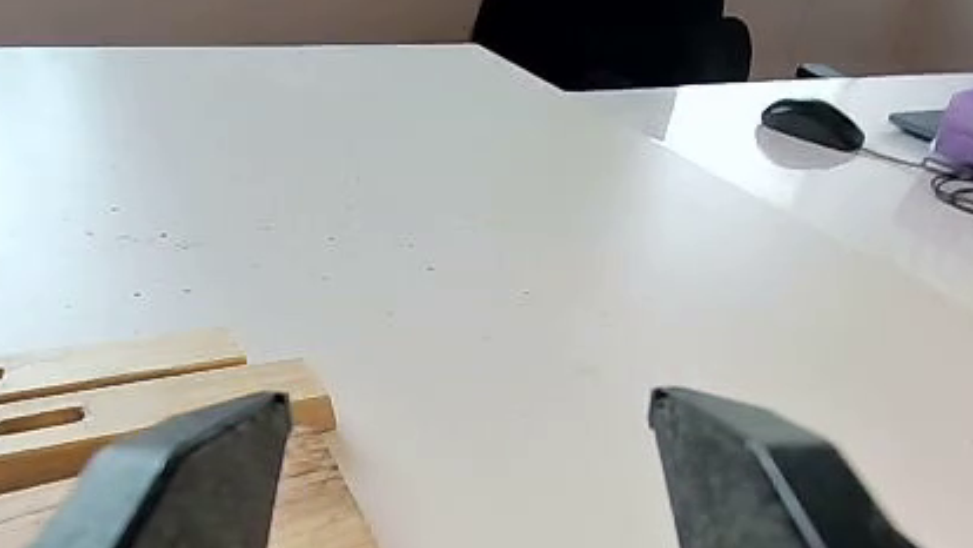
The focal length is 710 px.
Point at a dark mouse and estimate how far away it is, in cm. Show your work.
Location: (809, 121)
Endpoints: (767, 108), (863, 134)
Span in the image = sqrt((863 - 767)**2 + (134 - 108)**2) = 99 px
Real span ~ 9.4 cm
Distance = focal length * real span / span in the image = 710 * 9.4 / 99 = 67.4 cm
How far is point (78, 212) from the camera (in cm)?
43.4
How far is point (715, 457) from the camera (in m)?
0.08
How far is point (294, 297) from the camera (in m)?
0.39
